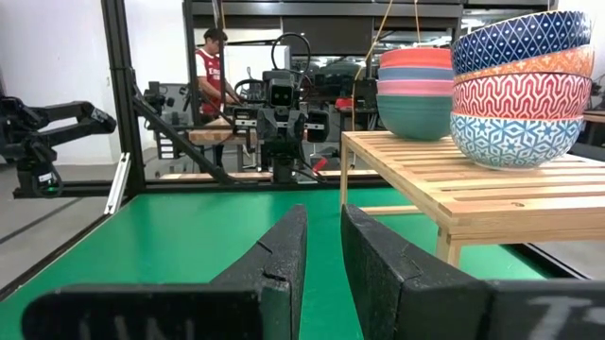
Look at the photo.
Input: Which is at less depth: the point at (160, 46) or the point at (137, 226)? Reply in plain English.
Output: Of the point at (160, 46) and the point at (137, 226), the one in front from the camera's view is the point at (137, 226).
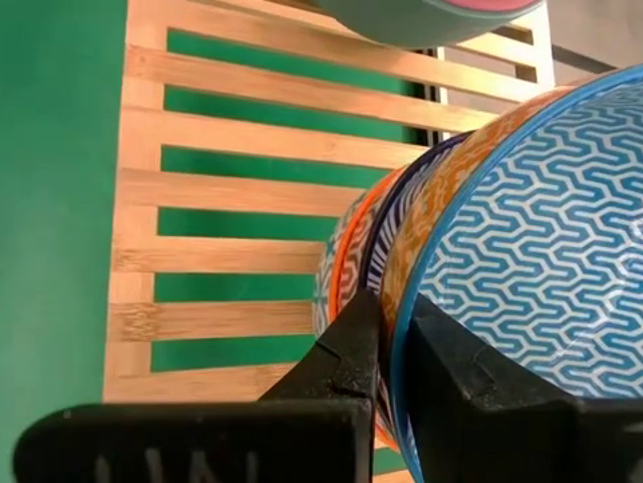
Input: Which is at less depth: the point at (200, 277) or the point at (564, 44)? Reply in plain English.
Output: Of the point at (200, 277) and the point at (564, 44), the one in front from the camera's view is the point at (200, 277).
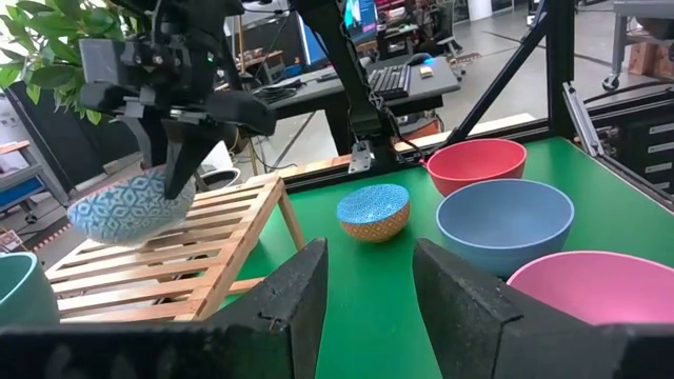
Input: Which is at less depth: the point at (481, 343) or the point at (435, 100)? Reply in plain English.
Output: Of the point at (481, 343) and the point at (435, 100), the one in front from the camera's view is the point at (481, 343).
